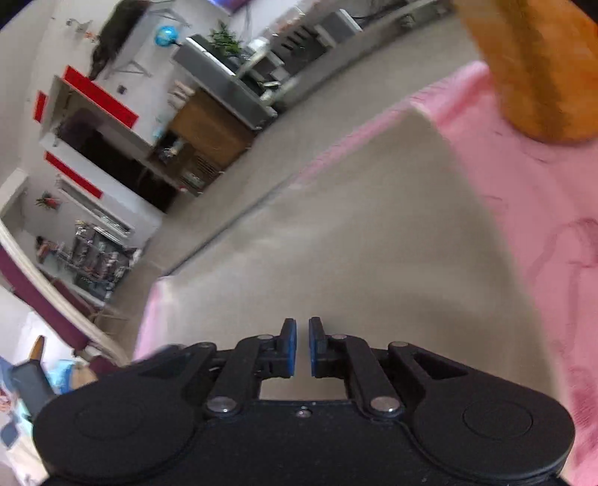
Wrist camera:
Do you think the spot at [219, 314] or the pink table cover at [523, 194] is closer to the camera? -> the pink table cover at [523, 194]
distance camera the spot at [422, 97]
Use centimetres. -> around 17.4 centimetres
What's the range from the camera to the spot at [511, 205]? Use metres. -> around 0.098 metres
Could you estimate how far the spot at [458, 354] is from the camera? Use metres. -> around 0.088 metres
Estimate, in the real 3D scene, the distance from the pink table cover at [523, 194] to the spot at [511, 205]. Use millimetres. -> around 9 millimetres
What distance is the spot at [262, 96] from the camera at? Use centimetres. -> around 175.4 centimetres
